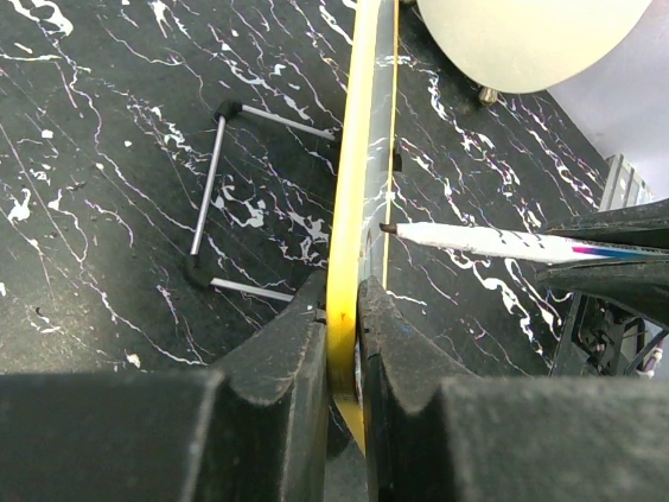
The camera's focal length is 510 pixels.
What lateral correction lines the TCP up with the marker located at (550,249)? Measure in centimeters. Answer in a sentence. Measured left/right from the fingertips, the marker located at (550,249) sits 7.4cm to the right.
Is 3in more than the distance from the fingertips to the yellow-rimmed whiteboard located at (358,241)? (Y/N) Y
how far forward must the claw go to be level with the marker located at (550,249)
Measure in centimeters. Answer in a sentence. The forward offset of the marker located at (550,249) from the gripper's fingertips along the tool axis is 2.9cm.
